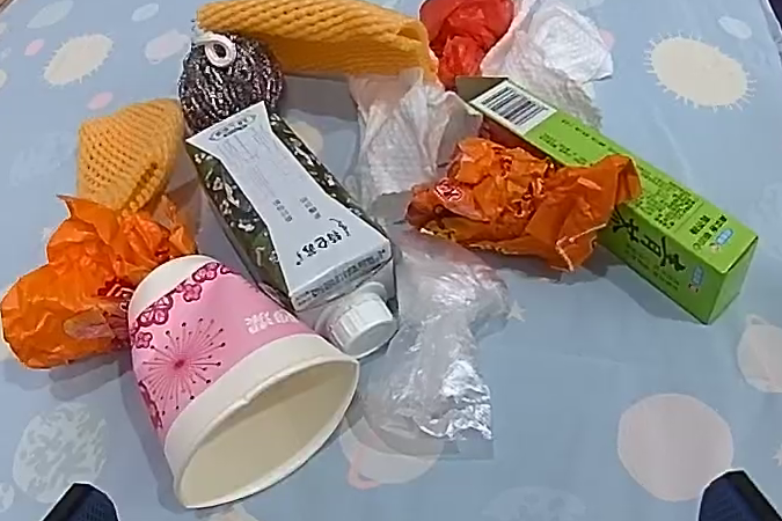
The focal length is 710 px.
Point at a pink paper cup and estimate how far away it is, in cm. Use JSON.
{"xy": [242, 391], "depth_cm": 24.1}
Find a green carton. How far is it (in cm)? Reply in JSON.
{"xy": [674, 240], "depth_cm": 27.6}
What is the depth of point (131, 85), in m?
0.467
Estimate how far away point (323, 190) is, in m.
0.302
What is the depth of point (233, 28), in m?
0.381
